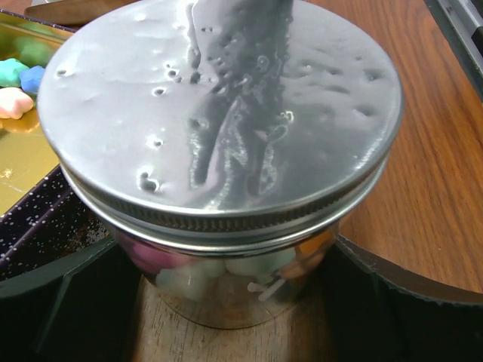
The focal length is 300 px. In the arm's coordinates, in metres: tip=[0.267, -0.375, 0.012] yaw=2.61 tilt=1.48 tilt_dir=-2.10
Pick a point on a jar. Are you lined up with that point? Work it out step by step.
Jar: pixel (220, 128)
Going straight down, the gripper lands at: (230, 231)
Gap right in the picture ~ 0.003 m
Gap up in the picture ~ -0.024 m (measured parallel to the ground, though from here the point appears above the landing spot)
Picture right, in the arm's axes = (cos(yaw), sin(yaw)) = (cos(2.61), sin(2.61)) = (-0.862, 0.507)
Picture up, in the arm's axes = (-sin(yaw), cos(yaw)) = (-0.507, -0.862)
Move = gap right * picture right + gap up * picture up = 0.003 * (-0.862, 0.507) + (-0.024) * (-0.507, -0.862) = (0.010, 0.022) m
Target = tip + move = (0.267, -0.375) + (0.010, 0.022) = (0.277, -0.353) m
Length of the move = sqrt(0.010**2 + 0.022**2) = 0.024 m
Lined up (within 0.02 m)? 0.024 >= 0.02, so no
